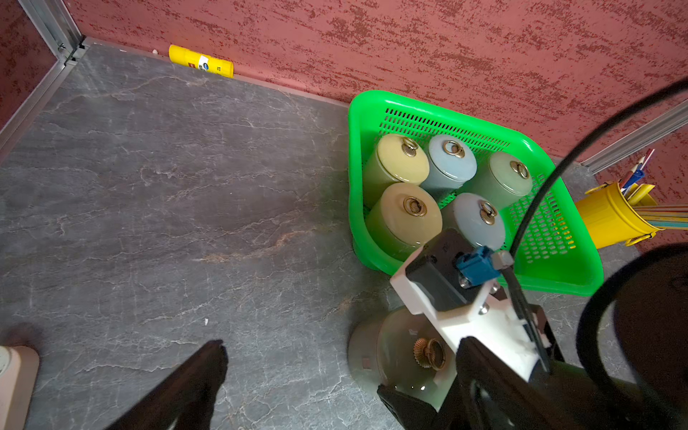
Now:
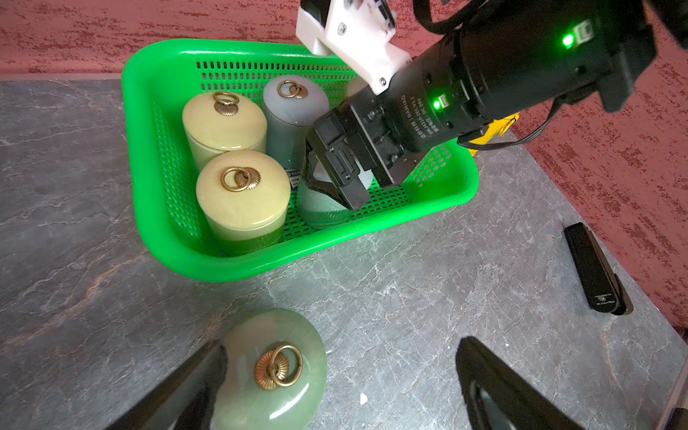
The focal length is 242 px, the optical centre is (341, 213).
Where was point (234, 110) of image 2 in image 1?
[414, 153]
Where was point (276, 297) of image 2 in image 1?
[391, 304]
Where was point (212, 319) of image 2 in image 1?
[345, 298]
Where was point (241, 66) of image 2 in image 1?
[415, 118]
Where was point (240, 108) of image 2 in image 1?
[417, 153]
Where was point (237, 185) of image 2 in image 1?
[410, 210]
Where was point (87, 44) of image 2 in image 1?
[307, 72]
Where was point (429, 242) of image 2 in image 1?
hidden
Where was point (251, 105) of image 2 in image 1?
[421, 152]
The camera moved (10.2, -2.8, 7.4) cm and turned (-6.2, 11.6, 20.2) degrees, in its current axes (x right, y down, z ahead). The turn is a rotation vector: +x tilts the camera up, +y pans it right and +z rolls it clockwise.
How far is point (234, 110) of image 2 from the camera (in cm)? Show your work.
In image 1: (414, 153)
Lens distortion: small
With the camera's turn undone = (414, 153) rotated by (6.2, -11.6, -20.2) degrees = (336, 114)
Shift in x = 336 - 234 = 102 px
Pixels from centre = 336 - 341 = -5 px
Depth = (focal length * move right - pixels from centre * move ahead) / shift = (242 * 10.2 - (-5) * 7.4) / 102 = (2468.4 - (-37)) / 102 = 2505.4 / 102 = 24.6 cm
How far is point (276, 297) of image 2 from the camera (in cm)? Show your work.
In image 1: (391, 304)
Lens distortion: small
With the camera's turn undone = (391, 304) rotated by (6.2, -11.6, -20.2) degrees = (364, 260)
Shift in x = 364 - 276 = 88 px
Pixels from centre = 364 - 341 = 23 px
Depth = (focal length * move right - pixels from centre * move ahead) / shift = (242 * 10.2 - 23 * 7.4) / 88 = (2468.4 - 170.2) / 88 = 2298.2 / 88 = 26.1 cm
